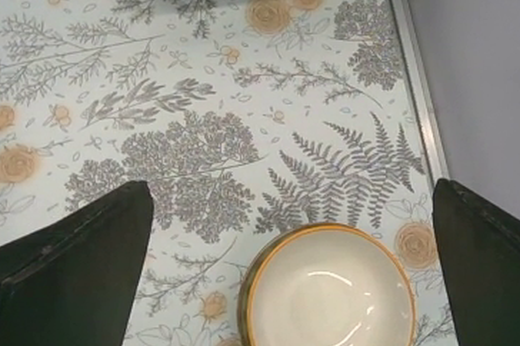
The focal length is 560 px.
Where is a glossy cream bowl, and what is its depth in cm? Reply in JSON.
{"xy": [326, 300], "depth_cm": 40.6}
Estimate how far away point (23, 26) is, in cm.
45.4
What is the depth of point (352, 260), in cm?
38.6
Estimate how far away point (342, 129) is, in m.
0.48
